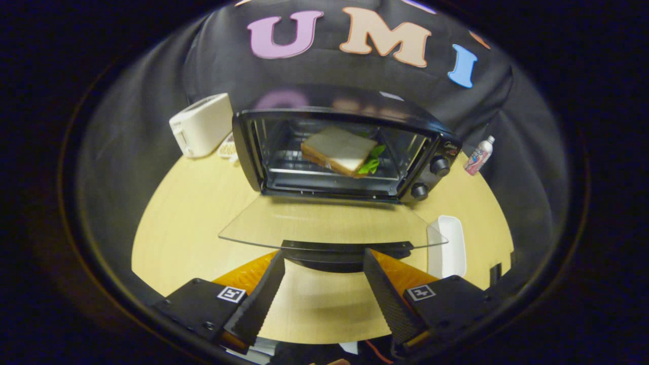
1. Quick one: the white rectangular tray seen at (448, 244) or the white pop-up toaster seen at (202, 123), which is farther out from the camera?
The white pop-up toaster
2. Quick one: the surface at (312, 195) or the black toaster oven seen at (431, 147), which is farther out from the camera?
The surface at (312, 195)
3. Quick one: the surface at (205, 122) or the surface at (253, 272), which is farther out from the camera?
The surface at (205, 122)
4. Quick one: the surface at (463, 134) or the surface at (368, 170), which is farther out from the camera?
The surface at (463, 134)
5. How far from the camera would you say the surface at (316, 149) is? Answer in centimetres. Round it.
27 centimetres
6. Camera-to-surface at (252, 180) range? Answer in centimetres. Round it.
26 centimetres
